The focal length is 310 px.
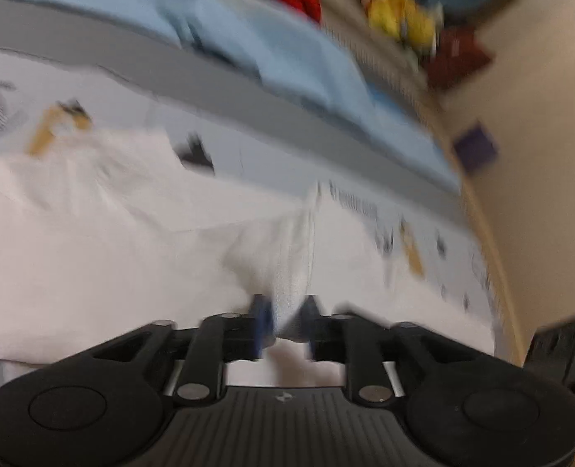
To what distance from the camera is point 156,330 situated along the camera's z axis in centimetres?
8.6

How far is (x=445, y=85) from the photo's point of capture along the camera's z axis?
1.23 m

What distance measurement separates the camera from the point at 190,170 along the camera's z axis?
0.34 meters

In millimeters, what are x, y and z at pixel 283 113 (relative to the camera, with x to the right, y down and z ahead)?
(-7, -218, 530)

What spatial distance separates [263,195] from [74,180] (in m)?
0.24

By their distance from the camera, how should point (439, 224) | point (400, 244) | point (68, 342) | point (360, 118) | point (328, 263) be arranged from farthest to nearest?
1. point (439, 224)
2. point (360, 118)
3. point (400, 244)
4. point (328, 263)
5. point (68, 342)

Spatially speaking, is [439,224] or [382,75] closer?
[439,224]

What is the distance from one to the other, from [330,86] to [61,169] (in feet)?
1.75

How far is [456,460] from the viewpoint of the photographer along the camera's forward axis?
0.04 metres

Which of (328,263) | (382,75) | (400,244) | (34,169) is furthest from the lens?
(382,75)

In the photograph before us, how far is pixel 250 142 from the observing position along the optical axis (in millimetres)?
437

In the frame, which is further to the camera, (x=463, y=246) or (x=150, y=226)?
(x=463, y=246)

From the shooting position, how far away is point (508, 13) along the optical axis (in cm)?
99.9

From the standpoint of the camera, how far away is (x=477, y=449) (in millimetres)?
38

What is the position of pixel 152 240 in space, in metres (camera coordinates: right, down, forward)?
(-0.131, 0.008, 0.279)

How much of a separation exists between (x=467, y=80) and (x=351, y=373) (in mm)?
1658

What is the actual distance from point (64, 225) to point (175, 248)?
114 millimetres

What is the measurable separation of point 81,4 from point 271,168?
459 mm

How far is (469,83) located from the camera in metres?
1.24

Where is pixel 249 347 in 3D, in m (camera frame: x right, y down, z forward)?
(-0.013, 0.039, 0.098)

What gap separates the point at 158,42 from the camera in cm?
41.5

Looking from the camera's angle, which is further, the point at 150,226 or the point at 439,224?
the point at 439,224

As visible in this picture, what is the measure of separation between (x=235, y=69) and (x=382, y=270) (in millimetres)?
447
